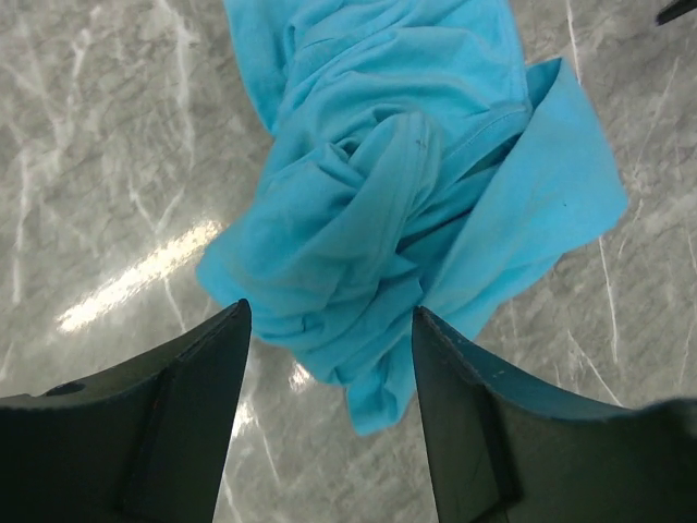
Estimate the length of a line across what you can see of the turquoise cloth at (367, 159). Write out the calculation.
True size: about 23.5 cm
Endpoints: (215, 297), (514, 26)
Size in the image = sqrt((514 - 215)^2 + (297 - 26)^2) = 404 px
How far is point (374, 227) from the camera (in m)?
0.201
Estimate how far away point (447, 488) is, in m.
0.100
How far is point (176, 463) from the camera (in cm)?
8.9
